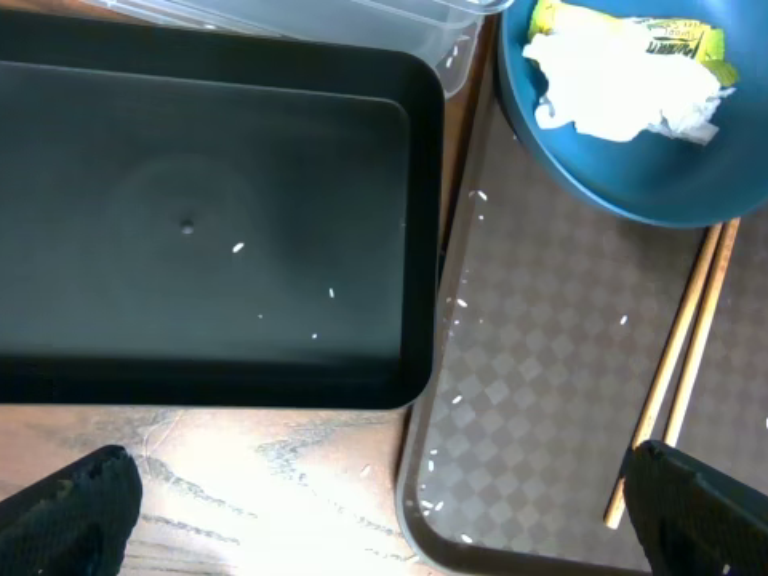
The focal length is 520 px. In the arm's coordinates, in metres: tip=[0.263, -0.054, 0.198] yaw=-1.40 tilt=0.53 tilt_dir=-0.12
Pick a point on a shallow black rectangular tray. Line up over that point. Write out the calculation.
Shallow black rectangular tray: pixel (151, 191)
Where the gripper would land: (313, 363)
Gap right in the image ~ -0.092 m
Gap up in the image ~ 0.095 m
Image right, in the arm's axes = (cos(yaw), sin(yaw)) = (cos(-1.40), sin(-1.40)) = (0.170, -0.985)
Image up, in the arm's axes = (-sin(yaw), cos(yaw)) = (0.985, 0.170)
Move = gap right * image right + gap up * image up = -0.092 * (0.170, -0.985) + 0.095 * (0.985, 0.170) = (0.078, 0.107) m
Target = tip + move = (0.263, -0.054) + (0.078, 0.107) = (0.341, 0.053) m
Distance to move = sqrt(0.078**2 + 0.107**2) = 0.132 m
Lined up already (within 0.02 m)? 0.132 >= 0.02, so no
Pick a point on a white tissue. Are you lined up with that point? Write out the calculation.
White tissue: pixel (623, 90)
Where the gripper would land: (313, 363)
Gap right in the image ~ 0.169 m
Gap up in the image ~ 0.158 m
Image right, in the arm's axes = (cos(yaw), sin(yaw)) = (cos(-1.40), sin(-1.40)) = (0.170, -0.985)
Image up, in the arm's axes = (-sin(yaw), cos(yaw)) = (0.985, 0.170)
Move = gap right * image right + gap up * image up = 0.169 * (0.170, -0.985) + 0.158 * (0.985, 0.170) = (0.184, -0.140) m
Target = tip + move = (0.263, -0.054) + (0.184, -0.140) = (0.447, -0.194) m
Distance to move = sqrt(0.184**2 + (-0.140)**2) = 0.231 m
Lined up (within 0.02 m)? 0.231 >= 0.02, so no
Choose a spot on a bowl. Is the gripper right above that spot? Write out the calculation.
Bowl: pixel (669, 183)
Where the gripper would land: (313, 363)
Gap right in the image ~ 0.219 m
Gap up in the image ~ 0.113 m
Image right, in the arm's axes = (cos(yaw), sin(yaw)) = (cos(-1.40), sin(-1.40)) = (0.170, -0.985)
Image up, in the arm's axes = (-sin(yaw), cos(yaw)) = (0.985, 0.170)
Move = gap right * image right + gap up * image up = 0.219 * (0.170, -0.985) + 0.113 * (0.985, 0.170) = (0.149, -0.197) m
Target = tip + move = (0.263, -0.054) + (0.149, -0.197) = (0.412, -0.251) m
Distance to move = sqrt(0.149**2 + (-0.197)**2) = 0.247 m
Lined up (within 0.02 m)? 0.247 >= 0.02, so no
